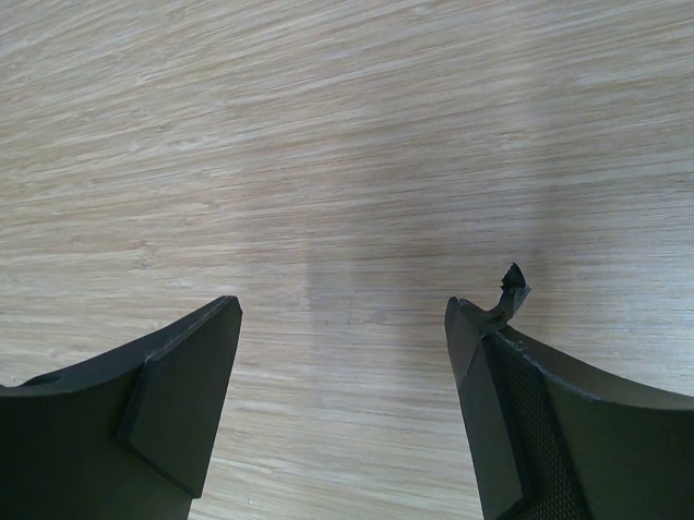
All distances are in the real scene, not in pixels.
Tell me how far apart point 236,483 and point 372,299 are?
0.416ft

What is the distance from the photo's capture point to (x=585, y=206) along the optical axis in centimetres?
14.9

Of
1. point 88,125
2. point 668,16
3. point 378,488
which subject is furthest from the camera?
point 88,125

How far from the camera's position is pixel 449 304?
0.515 ft

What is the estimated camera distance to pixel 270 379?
20.9cm

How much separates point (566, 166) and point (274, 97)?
12.9cm

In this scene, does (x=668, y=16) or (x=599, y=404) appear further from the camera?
(x=668, y=16)

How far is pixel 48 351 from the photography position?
28.1 cm

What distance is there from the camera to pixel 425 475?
179 millimetres

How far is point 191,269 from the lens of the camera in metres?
0.225

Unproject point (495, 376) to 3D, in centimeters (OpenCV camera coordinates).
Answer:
(3.7, 2.9, 10.4)

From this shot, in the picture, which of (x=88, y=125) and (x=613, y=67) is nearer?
(x=613, y=67)

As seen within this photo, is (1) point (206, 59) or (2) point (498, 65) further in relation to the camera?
(1) point (206, 59)

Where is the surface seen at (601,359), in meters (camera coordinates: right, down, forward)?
(0.090, 0.035, 0.149)

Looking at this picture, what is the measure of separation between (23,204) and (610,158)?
33.6 cm

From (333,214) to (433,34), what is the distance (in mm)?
83

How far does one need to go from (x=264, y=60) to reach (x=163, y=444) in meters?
0.172

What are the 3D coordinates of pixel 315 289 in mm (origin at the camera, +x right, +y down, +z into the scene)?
(-14, 13, 195)

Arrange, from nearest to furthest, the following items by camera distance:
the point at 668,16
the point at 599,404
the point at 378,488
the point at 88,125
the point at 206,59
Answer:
the point at 599,404
the point at 668,16
the point at 378,488
the point at 206,59
the point at 88,125

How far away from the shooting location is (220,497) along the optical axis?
226 millimetres

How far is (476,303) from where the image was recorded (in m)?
0.166

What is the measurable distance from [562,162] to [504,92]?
0.034 meters

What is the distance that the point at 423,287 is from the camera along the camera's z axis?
175mm
